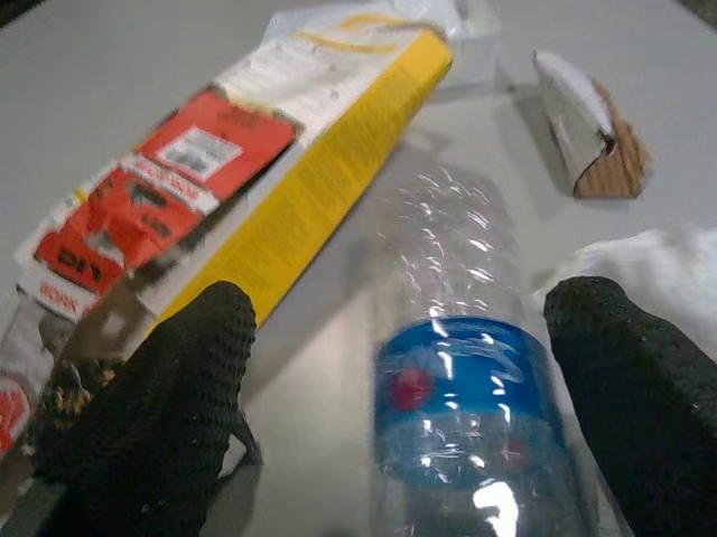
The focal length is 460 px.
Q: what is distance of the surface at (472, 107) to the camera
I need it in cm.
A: About 24.5cm
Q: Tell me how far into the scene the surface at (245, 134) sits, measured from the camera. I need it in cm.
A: About 16.2cm
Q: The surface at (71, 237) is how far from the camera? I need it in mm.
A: About 152mm
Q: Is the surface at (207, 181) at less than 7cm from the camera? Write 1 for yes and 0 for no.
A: 0
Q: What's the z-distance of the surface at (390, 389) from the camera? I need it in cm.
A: About 10.8cm
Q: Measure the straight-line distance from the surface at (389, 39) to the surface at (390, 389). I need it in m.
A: About 0.146m
